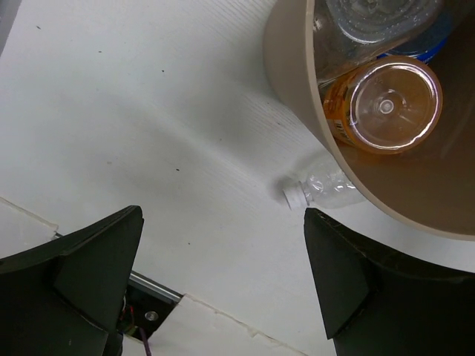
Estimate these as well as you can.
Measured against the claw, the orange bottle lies right.
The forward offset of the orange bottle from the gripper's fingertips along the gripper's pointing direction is 8.2 cm.
